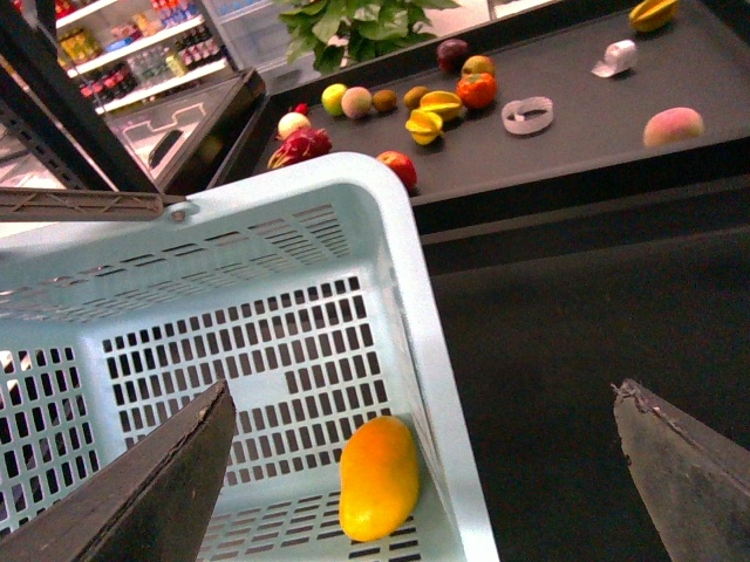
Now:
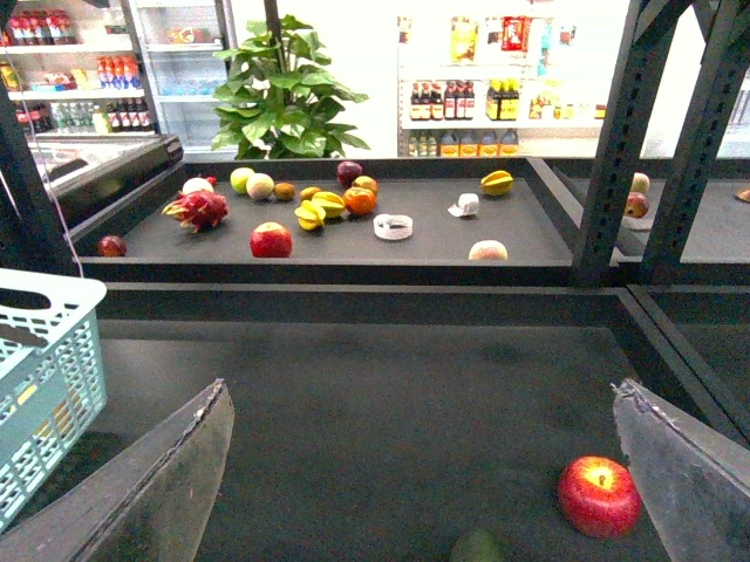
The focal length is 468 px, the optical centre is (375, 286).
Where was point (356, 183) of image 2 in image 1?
[467, 68]
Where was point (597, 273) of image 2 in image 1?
out of view
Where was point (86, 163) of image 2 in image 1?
[181, 132]
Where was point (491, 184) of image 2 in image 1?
[646, 16]
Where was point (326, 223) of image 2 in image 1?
[444, 130]
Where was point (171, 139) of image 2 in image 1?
[250, 75]
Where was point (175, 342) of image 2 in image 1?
hidden
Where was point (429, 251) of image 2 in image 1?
[583, 138]
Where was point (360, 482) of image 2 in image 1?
[586, 473]
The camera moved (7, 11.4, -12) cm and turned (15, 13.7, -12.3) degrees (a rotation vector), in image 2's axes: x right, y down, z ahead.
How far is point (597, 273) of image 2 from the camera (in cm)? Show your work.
In image 1: out of view, so can't triangulate
Estimated depth ~ 83.0 cm
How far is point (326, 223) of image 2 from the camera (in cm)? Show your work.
In image 1: (444, 130)
Lens distortion: small
With the camera's turn undone = (444, 130) rotated by (-15, -13.7, 12.3) degrees = (348, 264)
Shift in y = 264 - 223 = 41 px
Pixels from centre = 264 - 286 = -22 px
Depth = (focal length * move down - pixels from centre * move ahead) / shift = (468 * 11.4 - (-22) * (-12)) / 41 = (5335.2 - 264) / 41 = 5071.2 / 41 = 123.7 cm
